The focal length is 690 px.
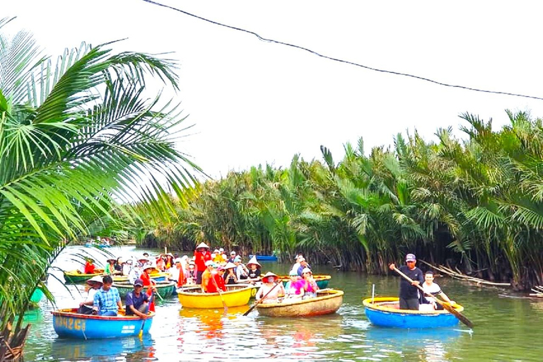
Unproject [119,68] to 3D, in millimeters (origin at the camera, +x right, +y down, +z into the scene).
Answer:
(-1756, -1298, 7934)

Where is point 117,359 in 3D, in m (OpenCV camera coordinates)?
(-3.22, 3.73, 14.30)

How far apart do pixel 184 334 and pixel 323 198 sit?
17391 millimetres

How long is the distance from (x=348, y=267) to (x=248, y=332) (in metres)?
20.1

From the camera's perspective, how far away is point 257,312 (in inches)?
825

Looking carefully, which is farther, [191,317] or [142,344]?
[191,317]

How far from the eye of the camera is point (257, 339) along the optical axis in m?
16.6

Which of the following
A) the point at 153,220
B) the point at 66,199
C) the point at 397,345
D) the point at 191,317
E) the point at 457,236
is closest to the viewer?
the point at 66,199

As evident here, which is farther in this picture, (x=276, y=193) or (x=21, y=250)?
(x=276, y=193)

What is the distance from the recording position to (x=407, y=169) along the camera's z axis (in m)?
28.3

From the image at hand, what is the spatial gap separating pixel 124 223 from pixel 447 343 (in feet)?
27.2

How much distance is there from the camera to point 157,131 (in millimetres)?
7551

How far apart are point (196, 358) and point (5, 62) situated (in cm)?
788

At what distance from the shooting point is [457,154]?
979 inches

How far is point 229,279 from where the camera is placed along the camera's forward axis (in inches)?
1006

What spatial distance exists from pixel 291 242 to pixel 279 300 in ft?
71.4

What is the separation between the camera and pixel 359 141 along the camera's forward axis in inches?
1358

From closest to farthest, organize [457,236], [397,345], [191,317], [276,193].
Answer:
[397,345] < [191,317] < [457,236] < [276,193]

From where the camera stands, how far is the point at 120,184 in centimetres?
718

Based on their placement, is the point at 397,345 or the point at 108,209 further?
the point at 397,345

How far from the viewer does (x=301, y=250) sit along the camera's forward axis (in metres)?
44.2

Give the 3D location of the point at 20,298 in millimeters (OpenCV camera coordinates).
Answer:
(-3362, 1575, 9164)

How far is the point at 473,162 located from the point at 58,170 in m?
19.5
